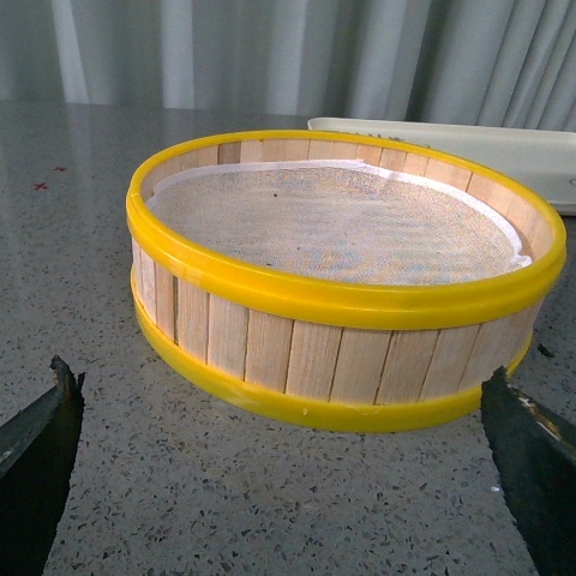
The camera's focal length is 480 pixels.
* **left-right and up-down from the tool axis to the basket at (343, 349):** 3.1 cm to the right; 3.5 cm down
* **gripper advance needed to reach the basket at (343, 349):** 6.4 cm
